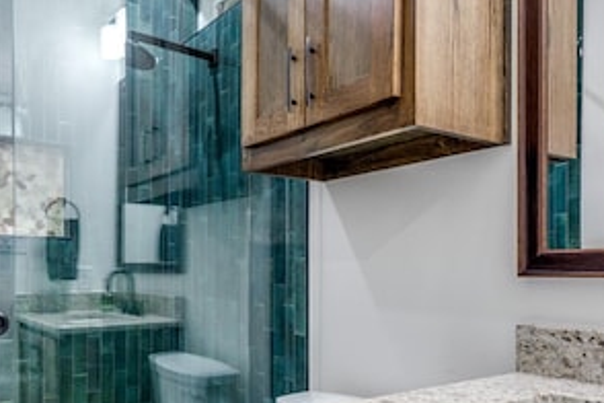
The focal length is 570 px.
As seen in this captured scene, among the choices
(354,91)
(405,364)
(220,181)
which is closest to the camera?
(354,91)

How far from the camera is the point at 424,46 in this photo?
1.15 m

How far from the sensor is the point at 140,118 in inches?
67.5

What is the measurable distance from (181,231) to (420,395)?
102 centimetres

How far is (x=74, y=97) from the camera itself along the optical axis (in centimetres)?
157

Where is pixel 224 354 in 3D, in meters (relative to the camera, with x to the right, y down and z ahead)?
(-0.26, 0.51, 1.83)

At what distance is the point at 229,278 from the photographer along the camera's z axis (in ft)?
6.09

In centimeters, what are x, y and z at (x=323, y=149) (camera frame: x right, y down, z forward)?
(4, -11, 133)

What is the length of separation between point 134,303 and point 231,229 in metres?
0.41

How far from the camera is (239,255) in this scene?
189cm

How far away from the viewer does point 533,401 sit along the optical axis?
0.99 meters

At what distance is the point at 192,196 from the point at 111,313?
455mm

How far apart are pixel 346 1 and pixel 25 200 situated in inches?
35.6

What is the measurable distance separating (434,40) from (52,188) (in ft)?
3.29

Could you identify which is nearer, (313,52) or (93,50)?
(313,52)

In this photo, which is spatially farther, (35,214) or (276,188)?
(276,188)

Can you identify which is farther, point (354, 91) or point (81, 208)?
point (81, 208)

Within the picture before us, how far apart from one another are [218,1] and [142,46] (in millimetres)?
336

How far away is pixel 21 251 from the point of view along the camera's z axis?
4.55 ft

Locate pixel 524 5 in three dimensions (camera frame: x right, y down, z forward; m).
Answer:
(0.45, -0.40, 1.30)

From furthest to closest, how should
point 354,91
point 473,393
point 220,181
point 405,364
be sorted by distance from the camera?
point 220,181, point 405,364, point 354,91, point 473,393

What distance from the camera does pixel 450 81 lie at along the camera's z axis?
120cm

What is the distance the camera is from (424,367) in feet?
4.71
